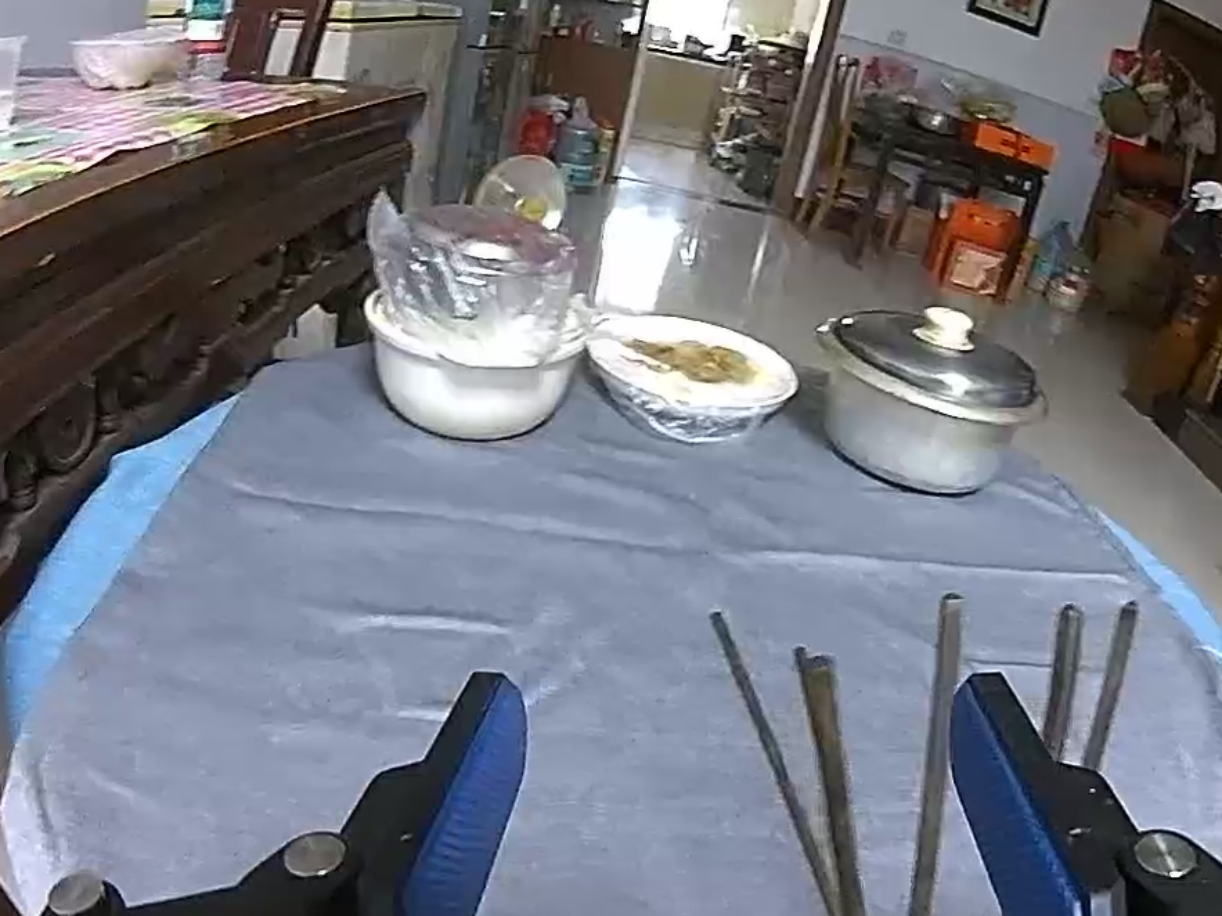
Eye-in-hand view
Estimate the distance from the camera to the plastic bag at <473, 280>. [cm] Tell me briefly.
Depth: 57.9 cm.
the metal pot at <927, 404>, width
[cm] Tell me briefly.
The metal pot at <927, 404>: about 19.6 cm.
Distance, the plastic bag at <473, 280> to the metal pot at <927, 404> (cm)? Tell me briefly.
Approximately 37.2 cm.
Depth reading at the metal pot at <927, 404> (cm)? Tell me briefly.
Depth: 68.7 cm.
